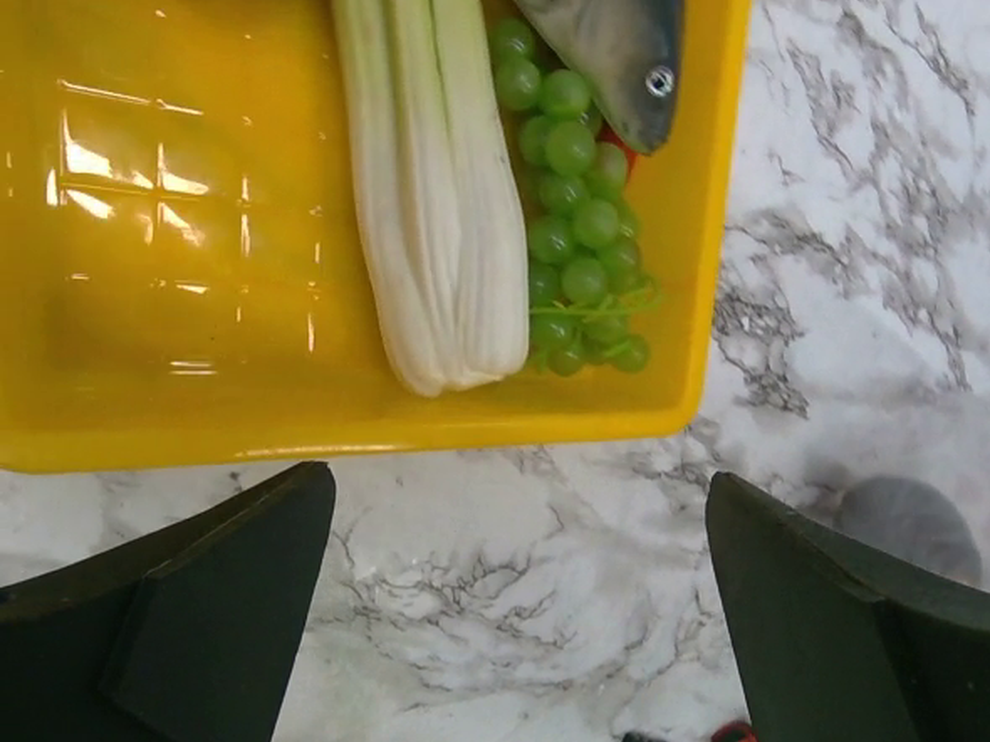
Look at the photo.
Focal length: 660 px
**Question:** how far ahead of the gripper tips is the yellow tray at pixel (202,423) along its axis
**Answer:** 3.5 cm

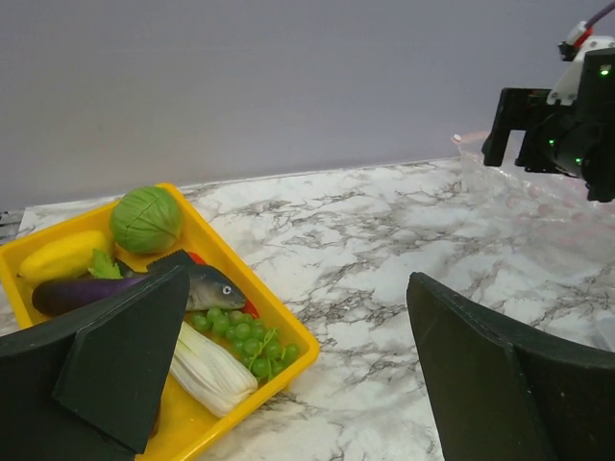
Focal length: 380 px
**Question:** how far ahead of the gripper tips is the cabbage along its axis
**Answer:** 25.8 cm

